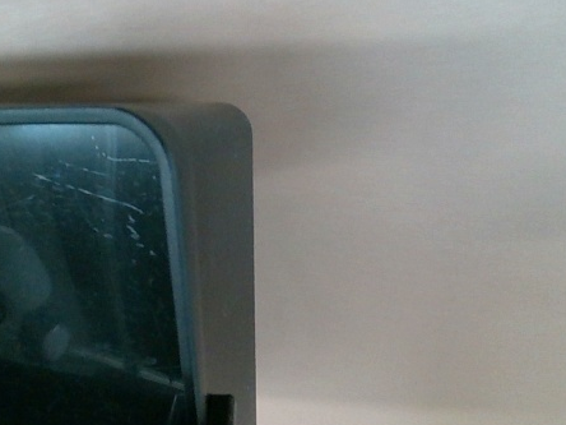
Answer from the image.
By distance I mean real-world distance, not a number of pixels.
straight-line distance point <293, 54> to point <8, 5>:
17.6 centimeters
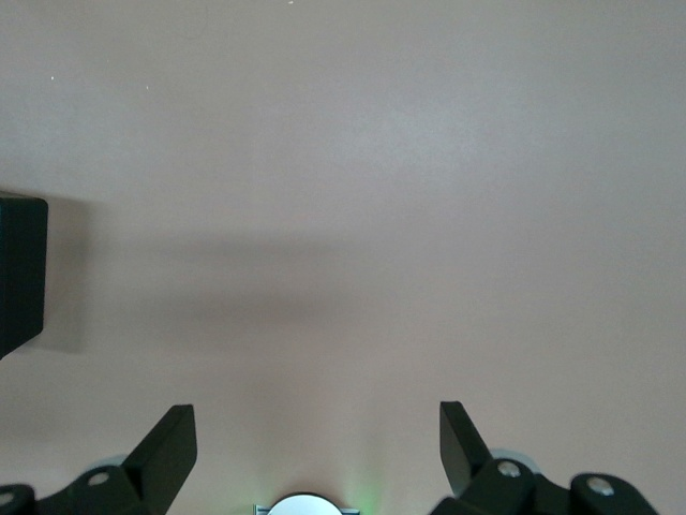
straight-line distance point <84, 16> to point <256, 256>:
42.3 centimeters
